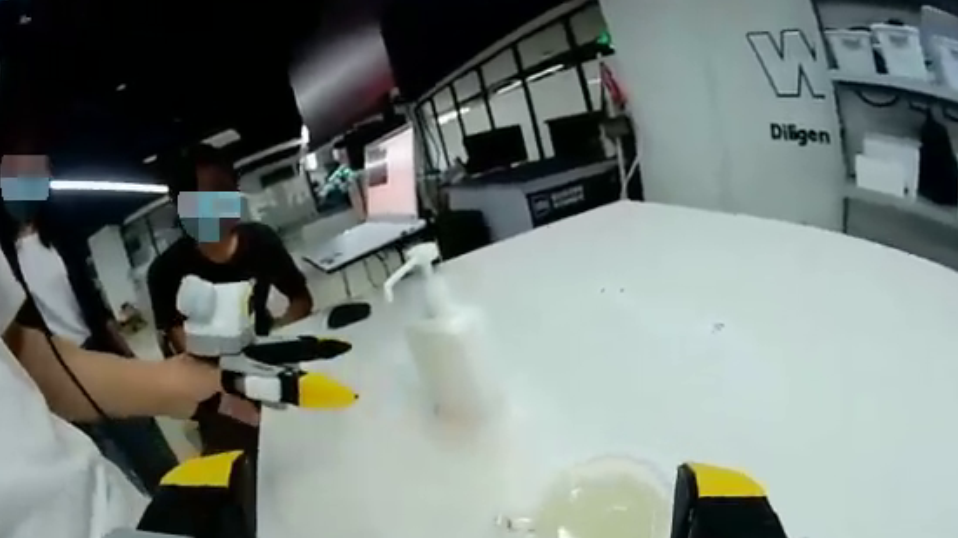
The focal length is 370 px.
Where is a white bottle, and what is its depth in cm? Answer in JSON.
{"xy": [453, 356], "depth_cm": 39.4}
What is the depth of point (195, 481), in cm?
7.5
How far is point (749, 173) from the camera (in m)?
1.767
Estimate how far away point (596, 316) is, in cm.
54.3
